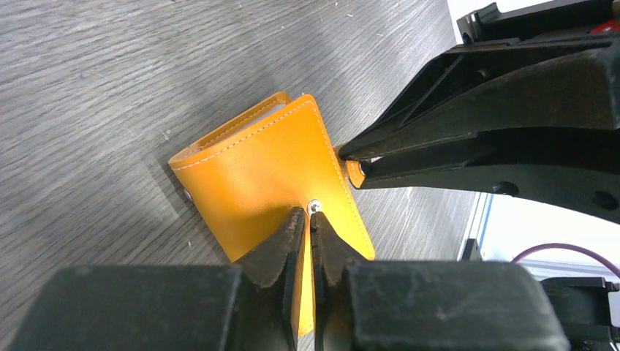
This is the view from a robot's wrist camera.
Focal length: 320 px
the surface at (129, 164) depth (from camera): 12.1 centimeters.
the surface at (72, 117) camera range: 10.8 centimeters.
deeper of the surface at (298, 178) and the surface at (14, 91): The surface at (298, 178).
distance from the surface at (72, 117) to the surface at (215, 243): 7.5 centimeters.
the surface at (146, 183) depth estimate: 12.5 centimeters.
the surface at (129, 164) → the surface at (146, 183) length: 1.0 centimeters.
